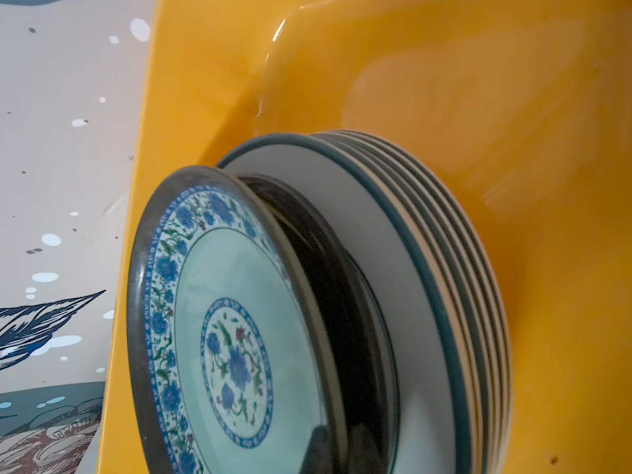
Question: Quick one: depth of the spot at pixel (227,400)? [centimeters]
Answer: approximately 15.5 centimeters

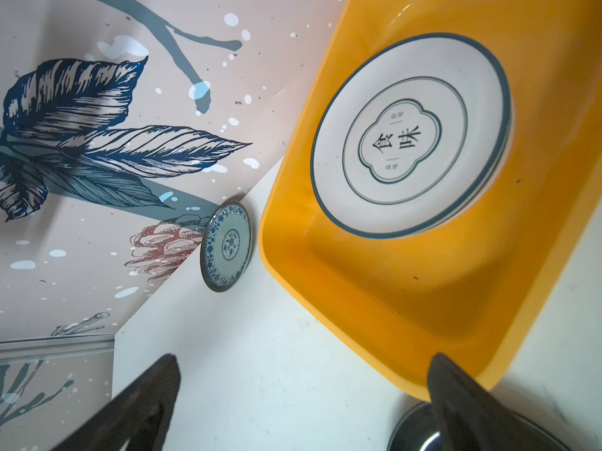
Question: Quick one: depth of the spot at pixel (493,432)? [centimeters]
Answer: approximately 6.3 centimeters

